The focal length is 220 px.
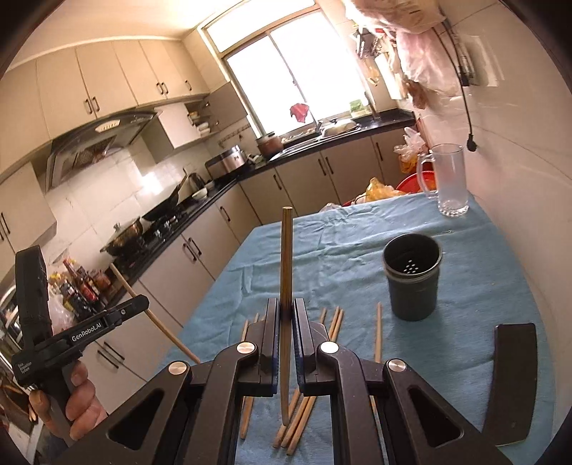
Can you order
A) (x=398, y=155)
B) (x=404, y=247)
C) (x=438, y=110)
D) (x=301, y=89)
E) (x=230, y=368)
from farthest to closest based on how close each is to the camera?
1. (x=301, y=89)
2. (x=398, y=155)
3. (x=438, y=110)
4. (x=404, y=247)
5. (x=230, y=368)

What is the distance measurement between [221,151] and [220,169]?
25.45 inches

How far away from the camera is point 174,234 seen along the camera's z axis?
1147 millimetres

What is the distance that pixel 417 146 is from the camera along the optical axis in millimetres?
939

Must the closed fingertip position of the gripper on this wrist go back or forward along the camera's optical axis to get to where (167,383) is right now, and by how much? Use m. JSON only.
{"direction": "back", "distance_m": 0.075}

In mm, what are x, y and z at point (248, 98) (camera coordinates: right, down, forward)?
(-334, -1501, 1836)

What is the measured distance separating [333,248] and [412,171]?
952mm

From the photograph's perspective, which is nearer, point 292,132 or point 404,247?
point 404,247

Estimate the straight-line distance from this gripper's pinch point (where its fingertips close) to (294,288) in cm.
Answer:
31.4

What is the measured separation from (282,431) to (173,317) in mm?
1040

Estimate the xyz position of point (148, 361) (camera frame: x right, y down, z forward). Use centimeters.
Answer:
(-67.0, 57.4, 84.3)

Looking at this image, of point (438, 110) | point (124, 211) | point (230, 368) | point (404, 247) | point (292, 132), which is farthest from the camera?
point (292, 132)

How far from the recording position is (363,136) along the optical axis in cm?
122.6

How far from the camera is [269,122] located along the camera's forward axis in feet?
6.41

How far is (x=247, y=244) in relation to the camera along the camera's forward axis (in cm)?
70.0

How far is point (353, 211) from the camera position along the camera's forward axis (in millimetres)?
581

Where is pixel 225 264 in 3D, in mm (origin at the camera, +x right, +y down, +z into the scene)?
(-391, 118, 1482)

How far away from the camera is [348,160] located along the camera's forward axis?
4.487 feet

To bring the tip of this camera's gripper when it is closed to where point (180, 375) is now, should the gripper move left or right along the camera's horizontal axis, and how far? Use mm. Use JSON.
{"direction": "left", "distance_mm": 36}

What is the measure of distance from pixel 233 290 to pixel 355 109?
1.83 m

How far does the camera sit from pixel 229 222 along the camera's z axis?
5.223ft

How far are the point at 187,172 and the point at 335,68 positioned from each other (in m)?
1.71

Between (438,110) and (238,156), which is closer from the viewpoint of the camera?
(438,110)

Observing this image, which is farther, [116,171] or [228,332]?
[116,171]

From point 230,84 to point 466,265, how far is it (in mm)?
2310

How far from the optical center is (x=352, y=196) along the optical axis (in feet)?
4.99

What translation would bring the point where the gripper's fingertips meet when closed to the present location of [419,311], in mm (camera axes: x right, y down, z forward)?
(184, 49, 116)
